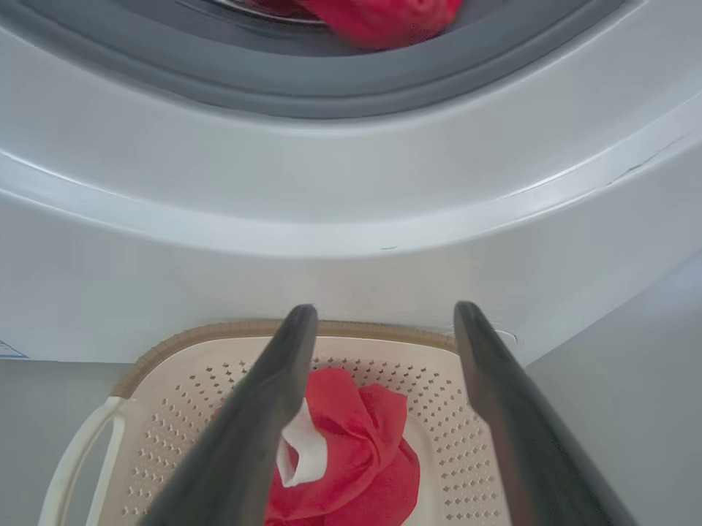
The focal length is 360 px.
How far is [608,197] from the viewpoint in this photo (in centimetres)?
20.5

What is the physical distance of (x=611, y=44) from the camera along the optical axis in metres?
0.15

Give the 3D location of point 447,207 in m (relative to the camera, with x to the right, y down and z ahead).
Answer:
(0.059, -0.034, 0.215)

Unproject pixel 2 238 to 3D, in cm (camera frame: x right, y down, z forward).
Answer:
(-20.4, -1.4, 22.2)

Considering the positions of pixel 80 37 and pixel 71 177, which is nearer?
pixel 80 37

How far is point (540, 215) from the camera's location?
0.706 feet

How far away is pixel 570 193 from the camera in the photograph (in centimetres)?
20.3

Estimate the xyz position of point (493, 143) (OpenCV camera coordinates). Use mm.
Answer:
(79, -66, 193)

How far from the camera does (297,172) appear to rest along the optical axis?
0.21 m

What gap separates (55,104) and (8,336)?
258 millimetres

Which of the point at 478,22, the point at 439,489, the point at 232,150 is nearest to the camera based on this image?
the point at 478,22

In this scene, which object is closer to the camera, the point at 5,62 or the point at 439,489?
the point at 5,62

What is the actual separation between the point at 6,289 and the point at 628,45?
0.41 meters

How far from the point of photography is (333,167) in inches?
8.27

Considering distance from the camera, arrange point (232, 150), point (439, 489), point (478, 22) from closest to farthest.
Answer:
1. point (478, 22)
2. point (232, 150)
3. point (439, 489)

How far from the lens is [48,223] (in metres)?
0.21

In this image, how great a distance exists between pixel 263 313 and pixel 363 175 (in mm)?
148

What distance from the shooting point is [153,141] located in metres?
0.20

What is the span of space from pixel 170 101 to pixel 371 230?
124 millimetres

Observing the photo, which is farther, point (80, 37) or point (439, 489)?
point (439, 489)

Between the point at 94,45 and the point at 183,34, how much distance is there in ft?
0.12

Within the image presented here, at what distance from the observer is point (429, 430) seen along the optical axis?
29.9cm

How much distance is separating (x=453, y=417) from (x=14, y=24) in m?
0.33
